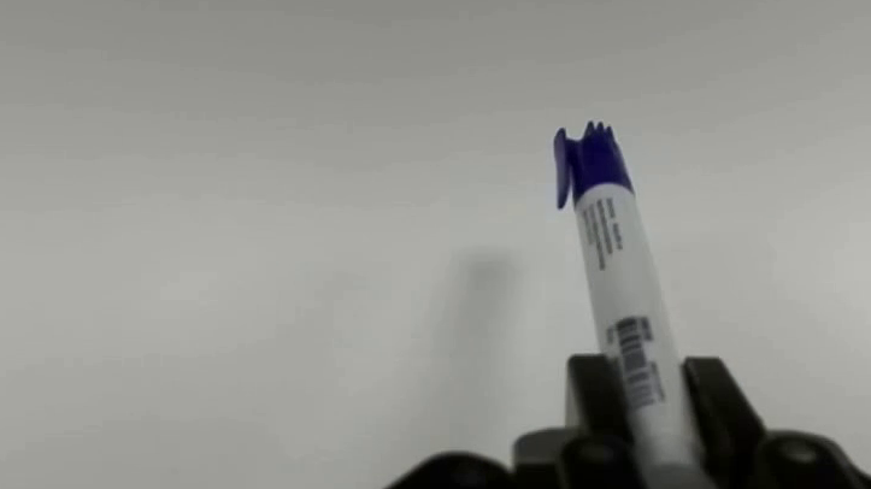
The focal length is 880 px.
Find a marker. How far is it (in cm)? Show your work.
Position in the image: (635, 337)
Edge pixels: (595, 327), (664, 307)
Size in pixels = √((664 − 595)² + (327 − 307)²) = 72 px
Physical size ≈ 1.4 cm
Distance = focal length × physical size / size in pixels = 880 × 1.4 / 72 = 17.1 cm
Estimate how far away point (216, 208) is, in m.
0.302
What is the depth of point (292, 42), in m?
0.320
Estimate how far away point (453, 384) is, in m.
0.303
